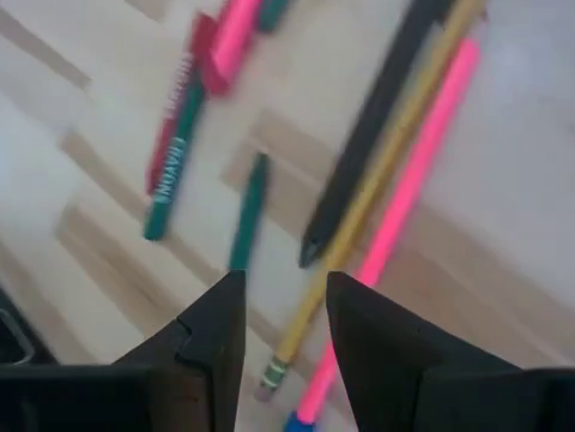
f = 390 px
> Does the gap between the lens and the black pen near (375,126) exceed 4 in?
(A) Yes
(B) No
A
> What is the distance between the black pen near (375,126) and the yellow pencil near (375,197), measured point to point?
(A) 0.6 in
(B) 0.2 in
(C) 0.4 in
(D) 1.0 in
D
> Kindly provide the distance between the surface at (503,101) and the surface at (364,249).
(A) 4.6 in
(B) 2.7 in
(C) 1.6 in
B
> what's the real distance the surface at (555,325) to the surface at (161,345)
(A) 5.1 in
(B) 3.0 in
A
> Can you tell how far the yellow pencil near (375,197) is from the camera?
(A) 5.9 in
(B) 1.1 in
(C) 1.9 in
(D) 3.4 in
A
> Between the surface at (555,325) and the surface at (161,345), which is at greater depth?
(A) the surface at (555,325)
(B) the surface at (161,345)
A
